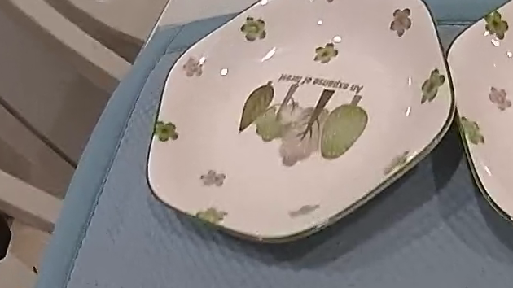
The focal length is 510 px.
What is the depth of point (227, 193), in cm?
28.5
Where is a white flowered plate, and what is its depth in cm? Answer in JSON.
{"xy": [317, 97], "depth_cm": 30.5}
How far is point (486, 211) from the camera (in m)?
0.247
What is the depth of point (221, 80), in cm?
33.1
